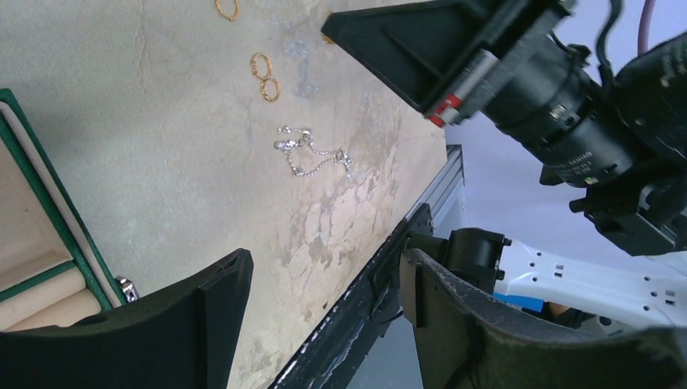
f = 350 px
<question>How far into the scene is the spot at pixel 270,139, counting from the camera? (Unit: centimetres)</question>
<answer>31.7 centimetres</answer>
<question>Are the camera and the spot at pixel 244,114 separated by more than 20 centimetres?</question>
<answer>Yes</answer>
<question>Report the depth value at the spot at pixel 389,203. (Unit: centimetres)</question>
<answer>51.6 centimetres</answer>
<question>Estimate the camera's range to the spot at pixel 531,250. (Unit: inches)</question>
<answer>17.4 inches</answer>
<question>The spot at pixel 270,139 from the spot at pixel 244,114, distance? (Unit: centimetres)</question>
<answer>3.6 centimetres</answer>
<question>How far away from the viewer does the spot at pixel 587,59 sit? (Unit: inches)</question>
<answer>8.2 inches</answer>
